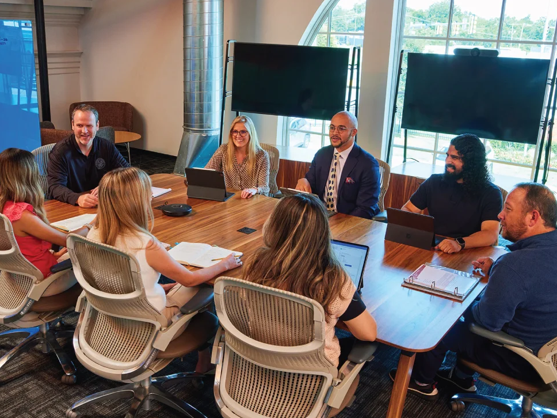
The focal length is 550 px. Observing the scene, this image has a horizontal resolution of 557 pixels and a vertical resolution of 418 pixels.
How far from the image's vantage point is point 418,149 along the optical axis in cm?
621

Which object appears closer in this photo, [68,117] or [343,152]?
[343,152]

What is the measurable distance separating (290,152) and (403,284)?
147 inches

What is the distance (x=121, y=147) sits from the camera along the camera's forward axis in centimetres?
839

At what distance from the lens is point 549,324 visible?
2.37m

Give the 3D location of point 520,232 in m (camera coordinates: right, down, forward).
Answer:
(1.09, 0.11, 2.50)

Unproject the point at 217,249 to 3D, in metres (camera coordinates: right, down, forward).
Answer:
(-0.32, 0.21, 2.92)

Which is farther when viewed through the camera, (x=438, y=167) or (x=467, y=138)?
(x=438, y=167)

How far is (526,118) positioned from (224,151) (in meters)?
2.61

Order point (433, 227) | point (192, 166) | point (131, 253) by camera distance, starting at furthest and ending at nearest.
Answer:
1. point (192, 166)
2. point (433, 227)
3. point (131, 253)

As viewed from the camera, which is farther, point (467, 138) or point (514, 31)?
point (514, 31)

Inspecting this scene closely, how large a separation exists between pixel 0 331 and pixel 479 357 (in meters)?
2.81

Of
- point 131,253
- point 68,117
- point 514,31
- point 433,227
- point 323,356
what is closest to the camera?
point 323,356

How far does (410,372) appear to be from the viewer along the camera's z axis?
2.29 metres

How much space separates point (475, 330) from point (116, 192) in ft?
5.46

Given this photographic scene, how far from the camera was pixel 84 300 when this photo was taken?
2544 millimetres

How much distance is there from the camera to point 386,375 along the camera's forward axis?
3.14 m

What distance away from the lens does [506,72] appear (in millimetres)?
4786

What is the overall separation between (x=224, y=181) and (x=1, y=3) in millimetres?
5015

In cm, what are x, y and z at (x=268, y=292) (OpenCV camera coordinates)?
(-3, 29, 191)

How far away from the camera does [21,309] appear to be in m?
2.74

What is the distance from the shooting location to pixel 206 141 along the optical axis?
6560mm

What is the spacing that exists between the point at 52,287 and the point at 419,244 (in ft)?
6.50
